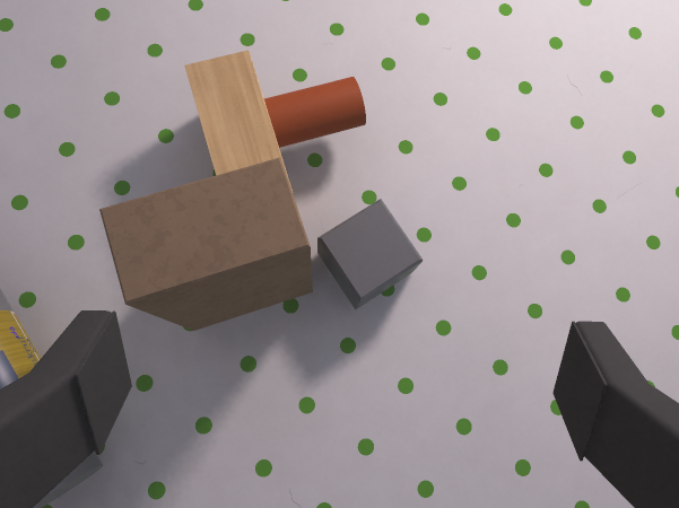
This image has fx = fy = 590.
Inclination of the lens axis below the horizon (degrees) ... 78 deg
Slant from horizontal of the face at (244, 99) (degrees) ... 0 deg
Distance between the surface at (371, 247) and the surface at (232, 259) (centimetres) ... 10cm
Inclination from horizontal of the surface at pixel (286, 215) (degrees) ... 0 deg
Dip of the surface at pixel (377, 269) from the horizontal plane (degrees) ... 0 deg
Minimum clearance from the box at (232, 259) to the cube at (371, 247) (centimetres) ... 1cm
